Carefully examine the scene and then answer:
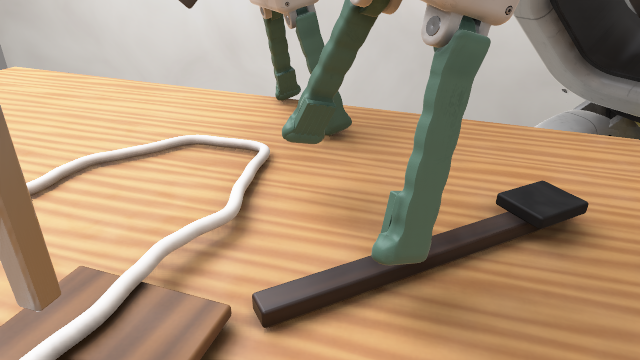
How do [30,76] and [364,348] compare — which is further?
[30,76]

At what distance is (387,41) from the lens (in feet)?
4.704

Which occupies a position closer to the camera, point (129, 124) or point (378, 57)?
point (129, 124)

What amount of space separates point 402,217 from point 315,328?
2.95 inches

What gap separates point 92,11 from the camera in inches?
68.74

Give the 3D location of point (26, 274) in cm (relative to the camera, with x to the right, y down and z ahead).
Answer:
(-10.8, 3.5, 16.3)

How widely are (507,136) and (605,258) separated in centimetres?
21.9

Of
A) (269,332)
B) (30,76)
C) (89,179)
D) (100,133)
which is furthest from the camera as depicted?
(30,76)

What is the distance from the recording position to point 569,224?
330 millimetres

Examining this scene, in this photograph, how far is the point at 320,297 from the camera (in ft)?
0.797

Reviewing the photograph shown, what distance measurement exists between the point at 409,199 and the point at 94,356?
0.543ft

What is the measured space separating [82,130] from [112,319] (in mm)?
330

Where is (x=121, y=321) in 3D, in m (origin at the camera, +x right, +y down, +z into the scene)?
(-0.099, 0.070, 0.220)

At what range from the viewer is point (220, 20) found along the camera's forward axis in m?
1.589

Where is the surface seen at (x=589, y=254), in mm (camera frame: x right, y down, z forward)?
(181, 50, 297)

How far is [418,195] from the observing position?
0.739 ft

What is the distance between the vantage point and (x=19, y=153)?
42.8 cm

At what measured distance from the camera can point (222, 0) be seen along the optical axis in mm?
1554

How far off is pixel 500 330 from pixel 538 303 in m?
0.036

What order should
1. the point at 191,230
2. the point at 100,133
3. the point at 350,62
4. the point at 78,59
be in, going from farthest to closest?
1. the point at 78,59
2. the point at 100,133
3. the point at 350,62
4. the point at 191,230

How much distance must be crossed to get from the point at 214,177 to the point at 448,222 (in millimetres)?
201

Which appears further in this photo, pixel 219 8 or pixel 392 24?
pixel 219 8

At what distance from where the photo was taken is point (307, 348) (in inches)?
8.79
